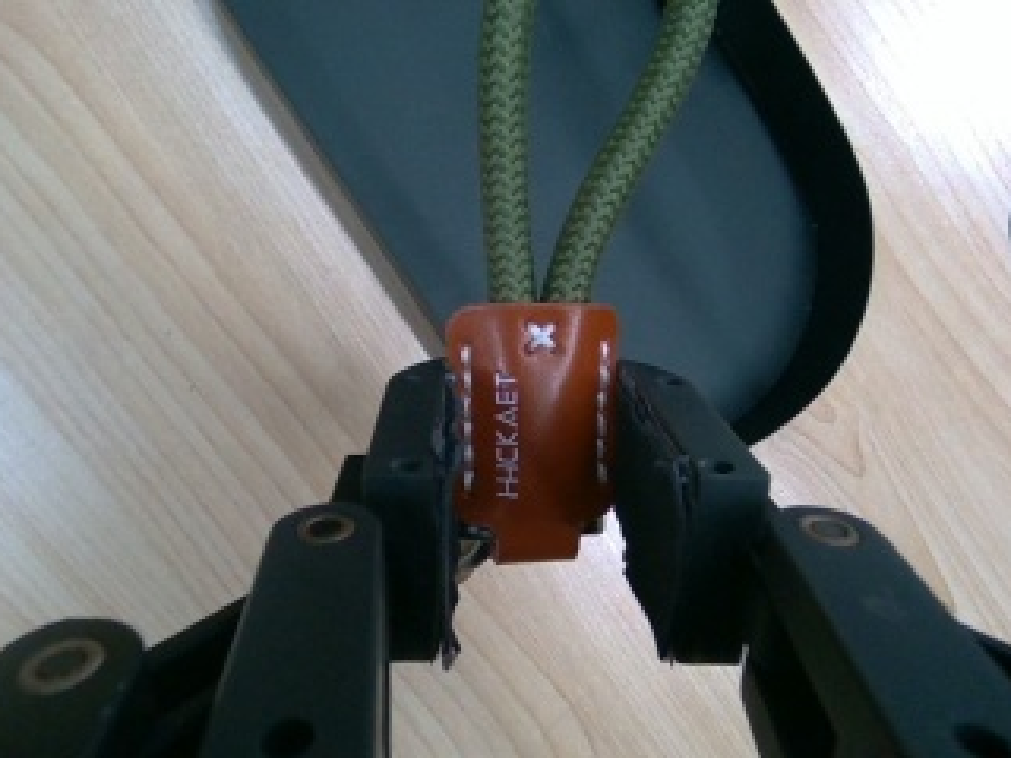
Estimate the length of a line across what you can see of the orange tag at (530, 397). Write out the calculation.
Real span ~ 3.7 cm
Opposite edges: (530, 304), (530, 560)
Apparent span = 560 - 304 = 256 px
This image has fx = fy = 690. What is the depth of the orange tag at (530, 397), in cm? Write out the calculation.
Distance = focal length * real span / apparent span = 690 * 3.7 / 256 = 10.0 cm
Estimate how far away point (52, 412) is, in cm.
23.0
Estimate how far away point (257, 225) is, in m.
0.237
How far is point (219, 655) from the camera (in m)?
0.066
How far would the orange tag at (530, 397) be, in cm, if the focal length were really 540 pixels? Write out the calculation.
Distance = focal length * real span / apparent span = 540 * 3.7 / 256 = 7.8 cm
